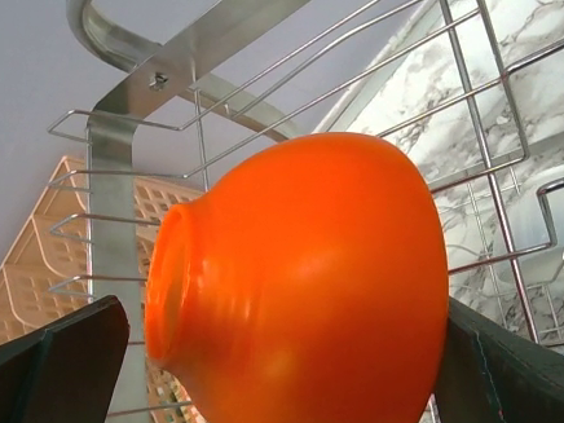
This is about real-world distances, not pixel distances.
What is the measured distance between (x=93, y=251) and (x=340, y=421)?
18.0cm

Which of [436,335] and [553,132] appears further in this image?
[553,132]

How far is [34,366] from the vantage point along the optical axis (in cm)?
9.6

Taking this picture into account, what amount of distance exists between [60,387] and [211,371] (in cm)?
3.5

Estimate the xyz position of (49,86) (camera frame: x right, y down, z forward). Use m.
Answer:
(-0.209, -0.113, 0.469)

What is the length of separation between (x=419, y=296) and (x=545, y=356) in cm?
3.0

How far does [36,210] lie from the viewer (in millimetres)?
542

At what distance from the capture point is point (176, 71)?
10.39 inches

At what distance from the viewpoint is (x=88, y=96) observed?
1.621ft

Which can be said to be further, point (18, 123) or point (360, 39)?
point (360, 39)

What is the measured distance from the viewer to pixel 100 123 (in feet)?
0.95

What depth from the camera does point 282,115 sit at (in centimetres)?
34.1

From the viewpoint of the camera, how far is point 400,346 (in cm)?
11.4

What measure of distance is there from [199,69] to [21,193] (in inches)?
14.12

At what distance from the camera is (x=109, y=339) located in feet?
0.44

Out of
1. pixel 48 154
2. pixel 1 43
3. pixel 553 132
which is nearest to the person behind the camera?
pixel 1 43

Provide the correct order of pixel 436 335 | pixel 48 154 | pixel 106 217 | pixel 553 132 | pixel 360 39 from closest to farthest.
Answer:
pixel 436 335
pixel 106 217
pixel 553 132
pixel 48 154
pixel 360 39

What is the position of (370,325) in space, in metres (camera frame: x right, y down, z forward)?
(0.020, 0.026, 0.112)

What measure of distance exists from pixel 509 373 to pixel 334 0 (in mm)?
522

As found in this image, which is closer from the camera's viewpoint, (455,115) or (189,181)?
(455,115)

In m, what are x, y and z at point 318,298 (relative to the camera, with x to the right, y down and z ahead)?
(0.008, 0.019, 0.113)

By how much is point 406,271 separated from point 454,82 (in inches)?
19.10

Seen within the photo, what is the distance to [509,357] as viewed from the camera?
9.1 centimetres
